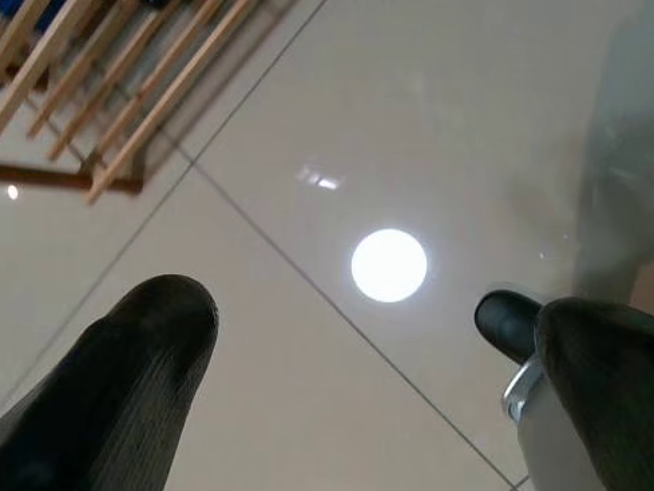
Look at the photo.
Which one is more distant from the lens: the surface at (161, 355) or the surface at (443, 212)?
I'd go with the surface at (443, 212).

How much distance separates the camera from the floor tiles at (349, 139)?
About 681 mm from the camera.

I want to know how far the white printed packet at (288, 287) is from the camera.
I don't see the white printed packet anywhere in the frame.

